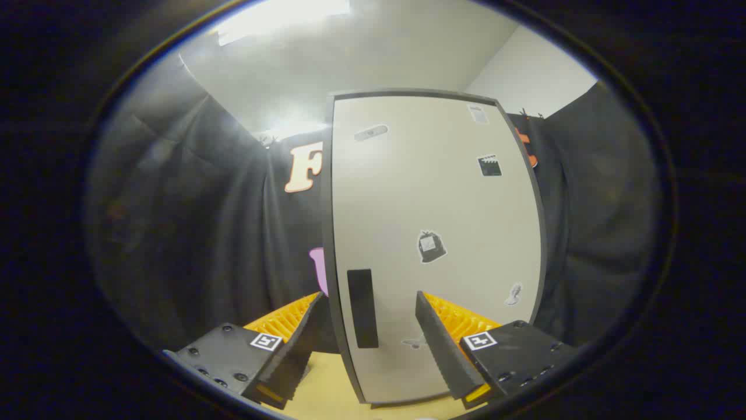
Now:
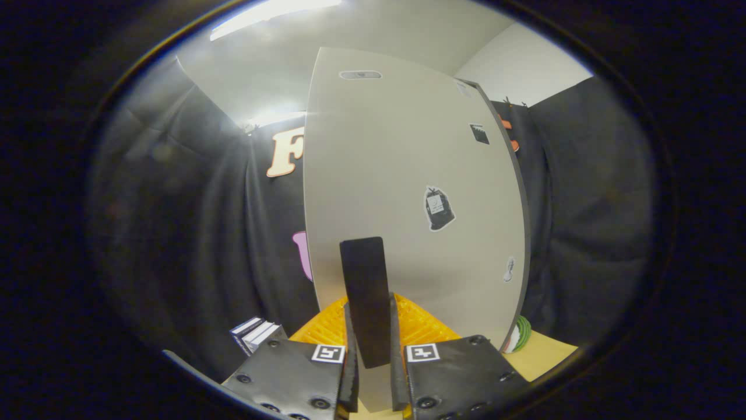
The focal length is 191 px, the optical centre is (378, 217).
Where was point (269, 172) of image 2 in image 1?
[287, 188]
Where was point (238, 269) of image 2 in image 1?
[253, 279]
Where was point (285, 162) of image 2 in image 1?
[303, 178]
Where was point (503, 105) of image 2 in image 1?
[520, 117]
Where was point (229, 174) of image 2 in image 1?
[246, 188]
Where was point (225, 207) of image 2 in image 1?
[243, 220]
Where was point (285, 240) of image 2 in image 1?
[302, 255]
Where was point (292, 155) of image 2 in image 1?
[310, 171]
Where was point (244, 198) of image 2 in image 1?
[262, 211]
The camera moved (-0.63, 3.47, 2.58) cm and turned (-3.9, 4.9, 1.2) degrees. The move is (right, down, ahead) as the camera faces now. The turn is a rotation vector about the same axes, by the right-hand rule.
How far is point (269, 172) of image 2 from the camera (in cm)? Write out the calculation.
In image 1: (287, 188)
Lens distortion: too large to triangulate
Depth ≈ 81.2 cm
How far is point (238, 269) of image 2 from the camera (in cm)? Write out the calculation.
In image 1: (253, 279)
Lens distortion: too large to triangulate
Depth ≈ 68.6 cm
